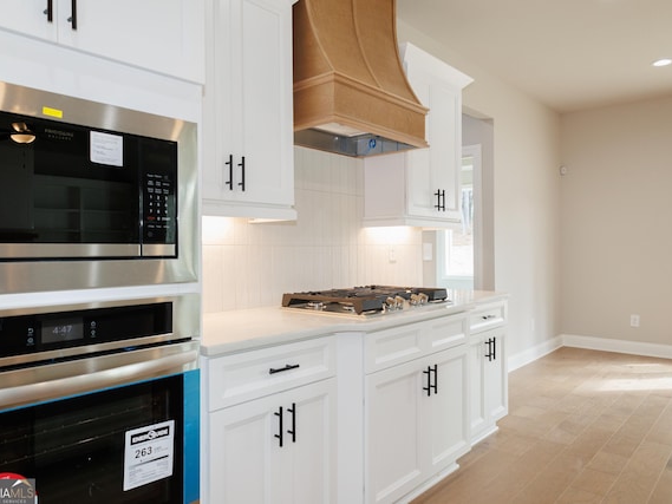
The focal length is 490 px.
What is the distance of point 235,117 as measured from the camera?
2.02m

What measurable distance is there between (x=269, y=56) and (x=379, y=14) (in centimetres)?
94

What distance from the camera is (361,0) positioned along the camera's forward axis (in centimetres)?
264

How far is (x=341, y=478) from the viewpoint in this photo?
6.73ft

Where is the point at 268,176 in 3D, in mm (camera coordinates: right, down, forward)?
(-291, -327, 2142)

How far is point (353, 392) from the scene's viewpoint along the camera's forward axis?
2.05 metres

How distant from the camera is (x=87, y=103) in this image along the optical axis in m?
1.25

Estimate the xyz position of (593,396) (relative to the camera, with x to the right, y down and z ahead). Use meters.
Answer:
(2.12, 1.19, 4.06)

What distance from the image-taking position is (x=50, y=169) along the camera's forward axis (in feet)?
3.90

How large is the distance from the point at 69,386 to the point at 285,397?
0.79 meters

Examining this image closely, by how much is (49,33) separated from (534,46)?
3.84m

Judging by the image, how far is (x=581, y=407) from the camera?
12.4ft

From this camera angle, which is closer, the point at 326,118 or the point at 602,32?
the point at 326,118

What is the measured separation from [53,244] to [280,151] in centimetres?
117

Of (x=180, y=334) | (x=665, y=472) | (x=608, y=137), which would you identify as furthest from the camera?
(x=608, y=137)

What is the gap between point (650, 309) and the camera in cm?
548

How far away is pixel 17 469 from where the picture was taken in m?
1.15

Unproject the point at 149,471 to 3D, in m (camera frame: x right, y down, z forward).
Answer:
(-0.52, 0.61, 1.37)

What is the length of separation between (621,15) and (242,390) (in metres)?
3.67

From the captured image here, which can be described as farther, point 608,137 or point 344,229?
point 608,137

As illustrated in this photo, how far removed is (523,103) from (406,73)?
2.78 metres

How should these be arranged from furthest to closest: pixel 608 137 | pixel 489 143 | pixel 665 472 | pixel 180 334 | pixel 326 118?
1. pixel 608 137
2. pixel 489 143
3. pixel 665 472
4. pixel 326 118
5. pixel 180 334

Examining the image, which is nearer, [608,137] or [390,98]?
[390,98]
